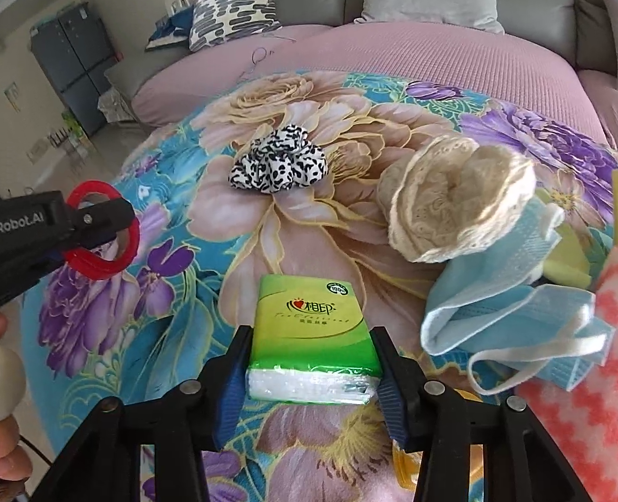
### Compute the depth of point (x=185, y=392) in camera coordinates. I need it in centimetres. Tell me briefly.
Looking through the camera, point (x=185, y=392) is about 7.1 centimetres away.

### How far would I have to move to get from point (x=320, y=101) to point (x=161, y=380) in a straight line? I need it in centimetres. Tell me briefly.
The direct distance between point (x=320, y=101) and point (x=161, y=380) works out to 31.8 centimetres.

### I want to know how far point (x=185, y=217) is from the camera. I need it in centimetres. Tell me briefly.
Along the camera's viewing axis, point (x=185, y=217) is 24.5 centimetres out.

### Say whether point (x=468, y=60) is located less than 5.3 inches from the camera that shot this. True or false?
False

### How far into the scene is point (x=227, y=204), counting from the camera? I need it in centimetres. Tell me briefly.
The estimated depth of point (x=227, y=204) from the camera is 23.8 centimetres.

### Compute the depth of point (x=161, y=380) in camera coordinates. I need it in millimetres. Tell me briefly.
Point (x=161, y=380) has a depth from the camera of 156 millimetres.

